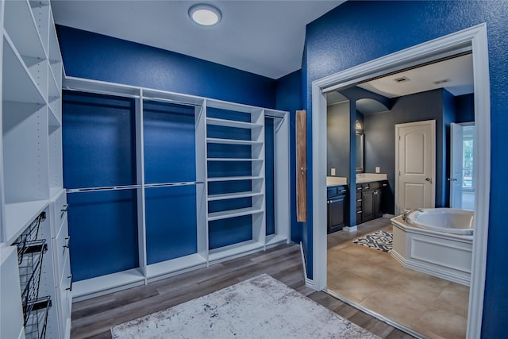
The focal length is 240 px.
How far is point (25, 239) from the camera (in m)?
1.297
